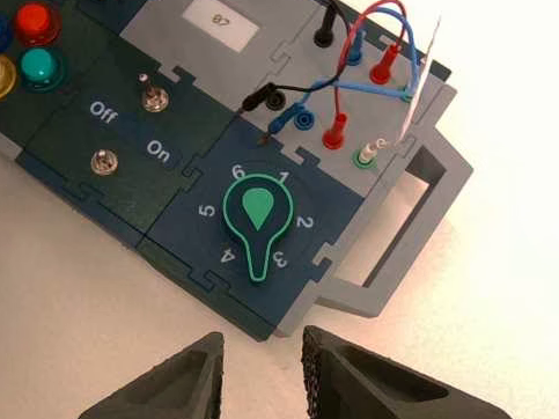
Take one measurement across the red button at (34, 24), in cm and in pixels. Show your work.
Real size ≈ 2.8 cm
Edges: (15, 24), (59, 24)
Apparent size = 59 - 15 = 44 px
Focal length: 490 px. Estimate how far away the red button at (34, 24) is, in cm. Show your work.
Distance = focal length × real size / apparent size = 490 × 2.8 / 44 = 31.2 cm
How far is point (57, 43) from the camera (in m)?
0.332
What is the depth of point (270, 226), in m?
0.290
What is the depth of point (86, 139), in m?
0.320
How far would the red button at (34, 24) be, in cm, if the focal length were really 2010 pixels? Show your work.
Distance = focal length × real size / apparent size = 2010 × 2.8 / 44 = 127.9 cm
